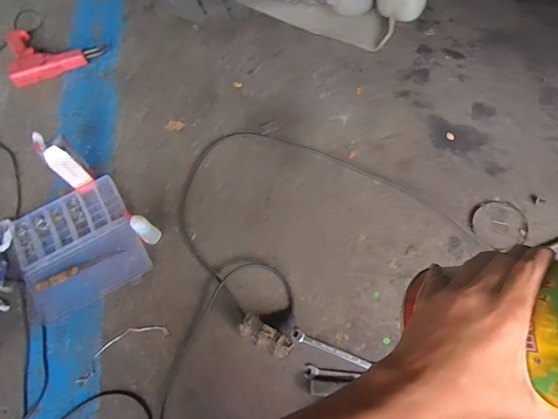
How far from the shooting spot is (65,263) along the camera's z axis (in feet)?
2.383

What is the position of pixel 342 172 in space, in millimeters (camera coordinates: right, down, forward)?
(126, -74, 777)

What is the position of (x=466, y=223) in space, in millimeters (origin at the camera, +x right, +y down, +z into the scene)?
(347, 26, 723)

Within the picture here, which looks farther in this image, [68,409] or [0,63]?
[0,63]

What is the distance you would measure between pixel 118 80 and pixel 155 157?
268 millimetres

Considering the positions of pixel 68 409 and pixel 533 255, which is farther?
pixel 68 409

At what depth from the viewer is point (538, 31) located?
91.2 cm

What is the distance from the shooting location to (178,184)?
2.598 feet

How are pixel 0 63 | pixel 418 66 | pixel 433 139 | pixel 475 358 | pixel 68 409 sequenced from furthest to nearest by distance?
pixel 0 63 > pixel 418 66 > pixel 433 139 > pixel 68 409 > pixel 475 358

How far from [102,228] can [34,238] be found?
0.146 metres

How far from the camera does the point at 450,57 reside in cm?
88.5

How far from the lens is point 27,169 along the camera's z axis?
79.1 centimetres

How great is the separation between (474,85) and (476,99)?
41mm

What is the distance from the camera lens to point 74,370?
26.27 inches

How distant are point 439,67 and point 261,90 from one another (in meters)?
0.402

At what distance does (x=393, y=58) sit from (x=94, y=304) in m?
0.809

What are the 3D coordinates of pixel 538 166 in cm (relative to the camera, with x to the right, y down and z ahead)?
(50.4, -8.3, 76.1)

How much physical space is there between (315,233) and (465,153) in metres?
0.346

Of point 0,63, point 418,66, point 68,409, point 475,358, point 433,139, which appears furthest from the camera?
point 0,63

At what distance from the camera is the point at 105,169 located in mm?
809

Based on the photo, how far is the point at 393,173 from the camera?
2.544 feet

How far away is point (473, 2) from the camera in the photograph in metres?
0.971
